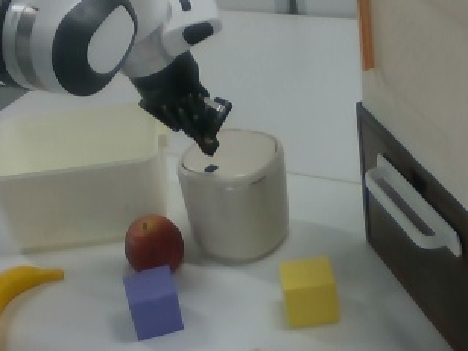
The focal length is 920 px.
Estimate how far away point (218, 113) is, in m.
1.050
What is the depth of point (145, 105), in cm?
110.8
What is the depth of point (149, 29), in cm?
94.4
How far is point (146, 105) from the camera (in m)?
1.106
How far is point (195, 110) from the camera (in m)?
1.059
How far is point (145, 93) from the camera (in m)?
1.022
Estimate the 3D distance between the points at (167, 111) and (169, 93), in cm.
6.0
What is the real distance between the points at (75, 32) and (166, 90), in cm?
18.1
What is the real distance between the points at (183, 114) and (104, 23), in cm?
21.9
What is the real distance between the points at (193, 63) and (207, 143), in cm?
12.9
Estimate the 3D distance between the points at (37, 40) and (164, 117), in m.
0.279
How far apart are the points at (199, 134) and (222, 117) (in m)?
0.062
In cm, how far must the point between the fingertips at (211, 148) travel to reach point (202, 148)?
1.8
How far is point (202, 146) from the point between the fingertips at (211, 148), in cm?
1.8
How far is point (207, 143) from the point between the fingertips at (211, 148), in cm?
2.4
